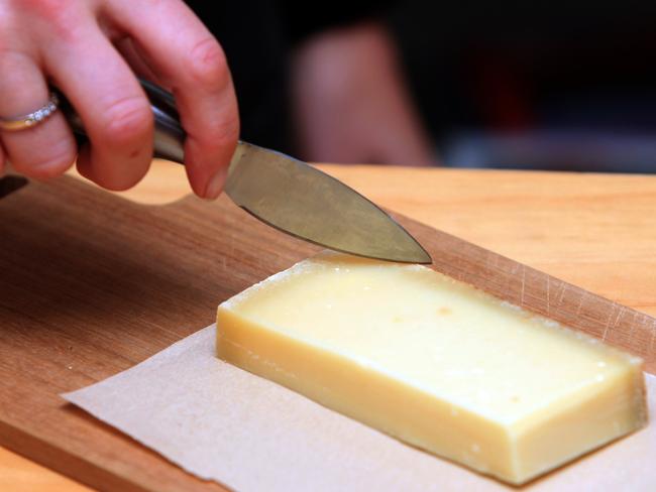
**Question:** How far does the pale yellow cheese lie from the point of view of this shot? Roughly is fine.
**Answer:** about 22 in

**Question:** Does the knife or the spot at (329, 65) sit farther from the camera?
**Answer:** the spot at (329, 65)

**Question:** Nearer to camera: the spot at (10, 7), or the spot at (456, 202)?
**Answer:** the spot at (10, 7)

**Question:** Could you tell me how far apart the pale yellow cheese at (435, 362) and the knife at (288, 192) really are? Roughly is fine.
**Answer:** about 3 in

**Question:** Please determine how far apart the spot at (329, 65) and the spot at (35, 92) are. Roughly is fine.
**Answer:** about 13 in

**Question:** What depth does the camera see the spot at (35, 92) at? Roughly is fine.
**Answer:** about 23 in

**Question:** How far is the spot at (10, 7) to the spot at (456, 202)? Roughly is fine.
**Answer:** about 8 in

